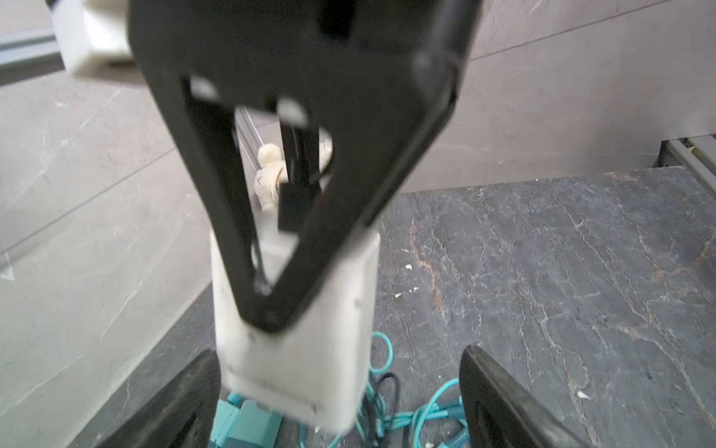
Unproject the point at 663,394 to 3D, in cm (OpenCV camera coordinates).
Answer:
(22.3, 11.6, 23.0)

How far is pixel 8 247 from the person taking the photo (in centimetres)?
33.4

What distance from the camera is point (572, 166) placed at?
19.20 inches

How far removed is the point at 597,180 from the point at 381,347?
371 millimetres

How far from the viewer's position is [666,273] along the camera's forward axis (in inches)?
11.49

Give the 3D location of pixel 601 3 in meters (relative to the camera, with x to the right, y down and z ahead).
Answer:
(0.307, -0.262, 0.361)

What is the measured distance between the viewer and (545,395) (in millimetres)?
250

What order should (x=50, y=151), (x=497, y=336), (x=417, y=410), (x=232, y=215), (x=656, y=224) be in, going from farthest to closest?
(x=50, y=151)
(x=656, y=224)
(x=497, y=336)
(x=417, y=410)
(x=232, y=215)

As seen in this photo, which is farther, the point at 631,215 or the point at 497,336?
the point at 631,215

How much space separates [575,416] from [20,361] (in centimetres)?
60.8

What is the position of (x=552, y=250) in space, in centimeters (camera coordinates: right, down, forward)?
(22.8, 2.8, 35.3)

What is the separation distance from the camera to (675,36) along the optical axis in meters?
0.360

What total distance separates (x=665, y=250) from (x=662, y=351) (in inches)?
4.51

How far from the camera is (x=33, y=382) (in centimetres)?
35.6

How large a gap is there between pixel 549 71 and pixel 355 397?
50.3 cm

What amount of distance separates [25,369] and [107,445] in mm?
492

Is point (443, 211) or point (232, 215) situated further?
point (443, 211)

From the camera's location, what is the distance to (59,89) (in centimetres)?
37.1

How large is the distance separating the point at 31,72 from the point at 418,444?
61.3 cm

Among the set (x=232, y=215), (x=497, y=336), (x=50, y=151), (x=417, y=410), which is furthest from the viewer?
(x=50, y=151)

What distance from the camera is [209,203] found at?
0.227ft

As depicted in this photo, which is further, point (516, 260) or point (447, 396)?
point (516, 260)

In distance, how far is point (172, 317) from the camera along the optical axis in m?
0.499
